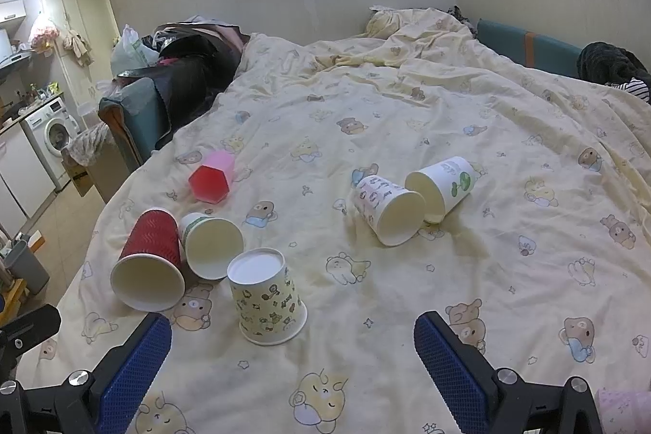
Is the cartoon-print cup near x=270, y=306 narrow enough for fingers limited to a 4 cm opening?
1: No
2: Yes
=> 1
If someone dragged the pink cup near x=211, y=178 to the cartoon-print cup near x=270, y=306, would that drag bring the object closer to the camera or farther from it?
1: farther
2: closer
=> 2
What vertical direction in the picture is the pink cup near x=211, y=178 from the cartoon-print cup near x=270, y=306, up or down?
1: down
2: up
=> 2
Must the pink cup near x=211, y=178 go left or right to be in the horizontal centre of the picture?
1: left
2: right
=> 2
